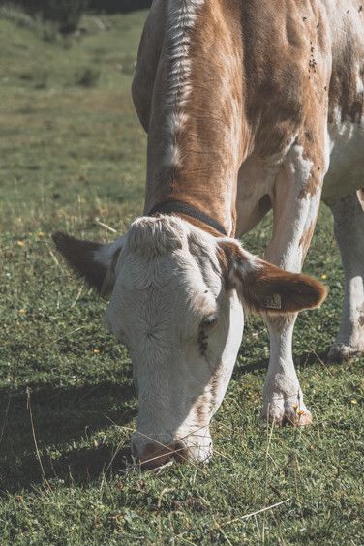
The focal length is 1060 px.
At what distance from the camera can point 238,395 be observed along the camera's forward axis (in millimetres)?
6802

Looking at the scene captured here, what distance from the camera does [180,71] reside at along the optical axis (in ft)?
18.6

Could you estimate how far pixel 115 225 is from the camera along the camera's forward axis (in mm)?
11849

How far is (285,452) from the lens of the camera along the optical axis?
558 cm

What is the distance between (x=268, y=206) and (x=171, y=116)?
4.48ft

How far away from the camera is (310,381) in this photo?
22.8ft

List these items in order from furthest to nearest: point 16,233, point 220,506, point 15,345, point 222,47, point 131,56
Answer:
point 131,56
point 16,233
point 15,345
point 222,47
point 220,506

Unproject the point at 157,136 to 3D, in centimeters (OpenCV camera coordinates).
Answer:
(-13, -73, 561)

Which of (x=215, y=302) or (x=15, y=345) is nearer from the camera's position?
(x=215, y=302)

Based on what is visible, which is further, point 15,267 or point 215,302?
point 15,267

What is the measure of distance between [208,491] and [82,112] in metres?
23.9

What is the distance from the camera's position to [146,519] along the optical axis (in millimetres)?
4905

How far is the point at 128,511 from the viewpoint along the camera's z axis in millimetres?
4959

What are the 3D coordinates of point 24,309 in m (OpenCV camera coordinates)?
(-1.32, 0.30, 8.90)

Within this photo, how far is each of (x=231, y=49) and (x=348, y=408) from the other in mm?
2218

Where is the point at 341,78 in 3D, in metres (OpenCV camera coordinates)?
(1.05, -1.27, 6.95)

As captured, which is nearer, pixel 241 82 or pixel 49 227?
pixel 241 82

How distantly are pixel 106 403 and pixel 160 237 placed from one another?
2.24 m

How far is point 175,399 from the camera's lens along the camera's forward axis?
16.7ft

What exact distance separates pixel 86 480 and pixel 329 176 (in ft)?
9.37

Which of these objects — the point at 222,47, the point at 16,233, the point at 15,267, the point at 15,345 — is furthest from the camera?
the point at 16,233

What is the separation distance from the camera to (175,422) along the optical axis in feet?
16.7

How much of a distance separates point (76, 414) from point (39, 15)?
4941cm
